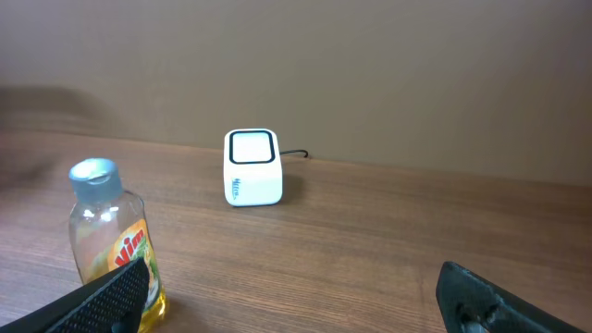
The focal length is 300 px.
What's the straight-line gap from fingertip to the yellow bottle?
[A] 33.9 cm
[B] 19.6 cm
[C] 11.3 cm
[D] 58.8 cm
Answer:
[B]
